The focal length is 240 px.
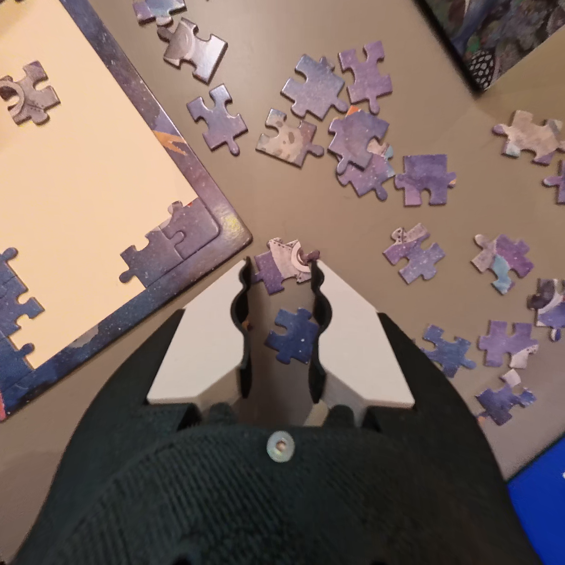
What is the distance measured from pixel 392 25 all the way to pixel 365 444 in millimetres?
223

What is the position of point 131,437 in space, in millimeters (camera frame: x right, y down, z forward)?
(-35, 36, 55)

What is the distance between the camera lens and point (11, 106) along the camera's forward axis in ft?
0.486

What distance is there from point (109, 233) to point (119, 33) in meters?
0.123

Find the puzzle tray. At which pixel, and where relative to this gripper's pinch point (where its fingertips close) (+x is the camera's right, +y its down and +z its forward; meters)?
(226, 235), offset (-0.037, -0.016, 0.002)

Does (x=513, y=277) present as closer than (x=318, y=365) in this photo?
No

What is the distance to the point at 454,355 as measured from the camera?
0.159 metres

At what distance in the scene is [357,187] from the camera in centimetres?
15.3

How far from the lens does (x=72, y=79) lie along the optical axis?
14.8cm

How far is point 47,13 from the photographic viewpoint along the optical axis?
0.146 m

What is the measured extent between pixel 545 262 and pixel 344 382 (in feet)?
0.606

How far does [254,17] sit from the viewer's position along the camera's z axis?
0.482ft

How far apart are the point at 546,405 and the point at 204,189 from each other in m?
0.272

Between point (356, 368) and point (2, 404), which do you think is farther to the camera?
point (2, 404)

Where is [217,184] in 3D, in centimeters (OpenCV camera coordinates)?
(-4.2, -6.3, 15.3)

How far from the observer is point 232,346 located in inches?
3.05

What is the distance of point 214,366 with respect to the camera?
0.232 feet

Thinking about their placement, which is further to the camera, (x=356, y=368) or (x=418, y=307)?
(x=418, y=307)
